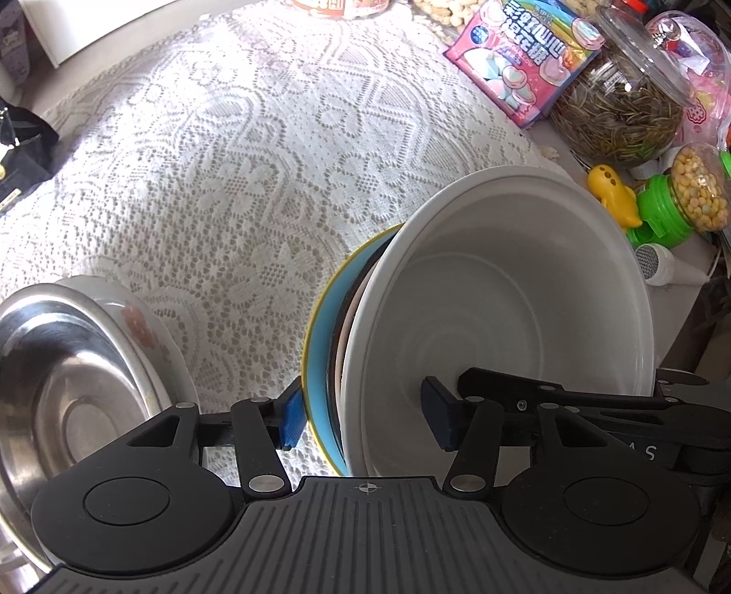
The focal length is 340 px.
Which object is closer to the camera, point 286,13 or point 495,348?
point 495,348

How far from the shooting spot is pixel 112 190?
0.697 ft

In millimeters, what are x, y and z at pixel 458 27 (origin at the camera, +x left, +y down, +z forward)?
(-107, -320, 293)

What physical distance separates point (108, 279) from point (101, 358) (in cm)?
7.0

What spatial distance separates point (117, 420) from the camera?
0.16 m

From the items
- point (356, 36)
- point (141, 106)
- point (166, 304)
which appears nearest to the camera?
point (166, 304)

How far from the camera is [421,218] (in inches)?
3.58

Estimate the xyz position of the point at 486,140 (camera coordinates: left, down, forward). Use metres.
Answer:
(-0.106, -0.143, 0.266)

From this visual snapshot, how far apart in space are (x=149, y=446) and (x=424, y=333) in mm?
112

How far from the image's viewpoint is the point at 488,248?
0.14 meters

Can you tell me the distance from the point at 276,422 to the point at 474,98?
1.042 ft

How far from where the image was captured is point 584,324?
0.448 ft

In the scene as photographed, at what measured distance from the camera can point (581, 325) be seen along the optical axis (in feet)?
0.45

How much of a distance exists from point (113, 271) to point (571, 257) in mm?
283

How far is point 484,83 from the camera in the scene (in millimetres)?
282

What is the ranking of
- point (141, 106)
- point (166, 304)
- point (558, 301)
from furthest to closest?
point (141, 106) > point (166, 304) > point (558, 301)

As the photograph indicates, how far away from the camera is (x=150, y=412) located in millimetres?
121

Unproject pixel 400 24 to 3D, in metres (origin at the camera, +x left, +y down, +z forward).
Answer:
(-0.039, -0.316, 0.294)

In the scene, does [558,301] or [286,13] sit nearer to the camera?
[558,301]

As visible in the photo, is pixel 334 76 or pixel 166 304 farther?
pixel 334 76

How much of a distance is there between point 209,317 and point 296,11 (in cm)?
36.0

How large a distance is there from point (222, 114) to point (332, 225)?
0.15 m

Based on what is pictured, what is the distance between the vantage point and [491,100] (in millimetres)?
278
